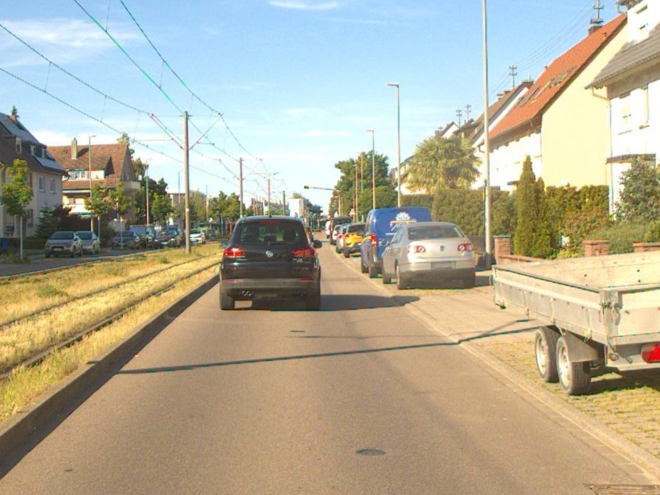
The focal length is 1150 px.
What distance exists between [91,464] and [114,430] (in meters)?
1.19

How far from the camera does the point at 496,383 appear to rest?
11.4 metres

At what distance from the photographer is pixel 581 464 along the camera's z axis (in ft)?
24.6

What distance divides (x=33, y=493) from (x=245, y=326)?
35.7 feet

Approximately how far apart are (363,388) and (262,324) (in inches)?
278

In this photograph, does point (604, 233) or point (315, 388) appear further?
point (604, 233)

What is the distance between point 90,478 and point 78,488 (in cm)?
27

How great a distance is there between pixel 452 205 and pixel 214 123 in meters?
15.9

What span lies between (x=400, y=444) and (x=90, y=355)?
18.7 feet

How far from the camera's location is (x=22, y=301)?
77.5ft

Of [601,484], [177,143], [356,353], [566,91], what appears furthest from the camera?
[177,143]

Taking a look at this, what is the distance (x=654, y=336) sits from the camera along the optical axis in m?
8.90

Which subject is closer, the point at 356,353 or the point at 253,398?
the point at 253,398

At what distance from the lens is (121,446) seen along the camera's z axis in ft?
26.3

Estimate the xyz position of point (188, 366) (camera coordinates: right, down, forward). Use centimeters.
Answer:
(-156, 124, 1260)

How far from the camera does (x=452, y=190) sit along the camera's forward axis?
1919 inches

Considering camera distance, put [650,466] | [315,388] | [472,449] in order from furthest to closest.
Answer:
1. [315,388]
2. [472,449]
3. [650,466]

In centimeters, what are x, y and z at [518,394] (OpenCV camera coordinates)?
(173, 128, 1060)

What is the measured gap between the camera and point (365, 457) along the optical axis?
774 centimetres

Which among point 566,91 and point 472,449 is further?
point 566,91

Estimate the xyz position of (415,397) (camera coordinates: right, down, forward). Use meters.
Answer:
(0.77, 1.30, 10.47)

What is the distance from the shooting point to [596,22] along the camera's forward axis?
62.5 m

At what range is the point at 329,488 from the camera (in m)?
6.92
